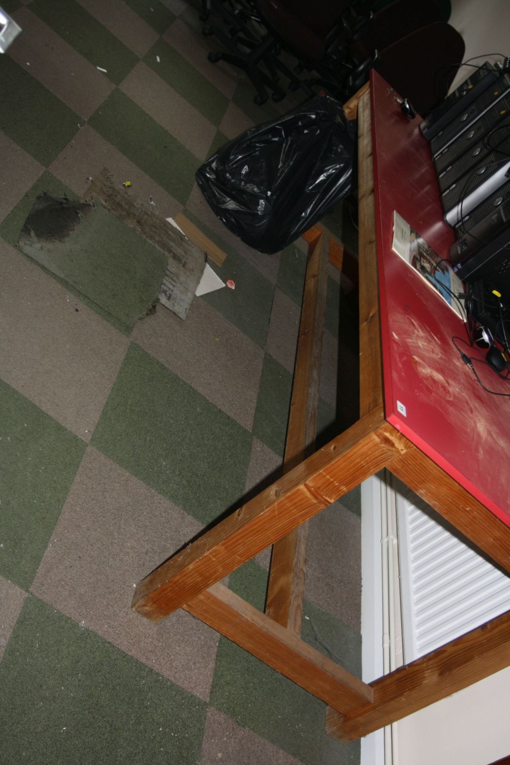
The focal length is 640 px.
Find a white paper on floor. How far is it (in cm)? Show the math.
Pixel: (207, 274)
Edge pixels: (172, 218), (213, 291)
Apparent size = sqrt((213 - 172)^2 + (291 - 218)^2) = 84 px
True size ≈ 28.2 cm
Distance = focal length * true size / apparent size = 640 * 28.2 / 84 = 214.9 cm
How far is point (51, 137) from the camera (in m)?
2.030
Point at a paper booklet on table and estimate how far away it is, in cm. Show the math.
Pixel: (426, 263)
Edge pixels: (393, 215), (465, 318)
Apparent size = sqrt((465 - 393)^2 + (318 - 215)^2) = 126 px
True size ≈ 31.7 cm
Distance = focal length * true size / apparent size = 640 * 31.7 / 126 = 161.0 cm
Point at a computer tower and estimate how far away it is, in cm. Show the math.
Pixel: (459, 99)
Edge pixels: (423, 134), (495, 65)
Apparent size = sqrt((495 - 423)^2 + (134 - 65)^2) = 100 px
True size ≈ 32.1 cm
Distance = focal length * true size / apparent size = 640 * 32.1 / 100 = 205.4 cm
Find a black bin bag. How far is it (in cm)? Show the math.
Pixel: (282, 173)
Edge pixels: (222, 221), (352, 122)
Apparent size = sqrt((352 - 222)^2 + (221 - 122)^2) = 163 px
True size ≈ 55.8 cm
Distance = focal length * true size / apparent size = 640 * 55.8 / 163 = 219.1 cm
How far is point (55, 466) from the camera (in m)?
1.502
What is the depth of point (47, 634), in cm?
133.3
